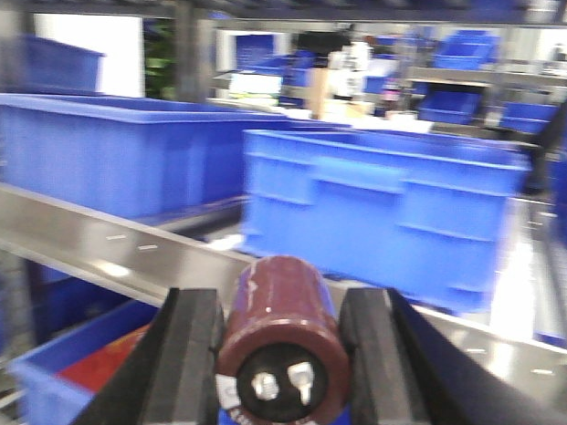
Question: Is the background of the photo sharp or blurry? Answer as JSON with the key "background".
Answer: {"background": "blurry"}

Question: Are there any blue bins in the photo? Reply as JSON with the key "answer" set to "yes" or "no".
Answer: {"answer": "yes"}

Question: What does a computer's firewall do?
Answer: A firewall monitors network traffic and blocks connections that its rules don't allow.

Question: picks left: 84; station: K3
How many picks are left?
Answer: There are 84 picks left.

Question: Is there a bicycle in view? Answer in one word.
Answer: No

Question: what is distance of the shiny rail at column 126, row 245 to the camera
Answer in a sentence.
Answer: From the lens, the shiny rail at column 126, row 245 is about 62.7 cm away.

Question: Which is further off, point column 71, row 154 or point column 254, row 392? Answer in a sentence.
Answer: Out of point column 71, row 154 and point column 254, row 392, the one further from the camera is point column 71, row 154.

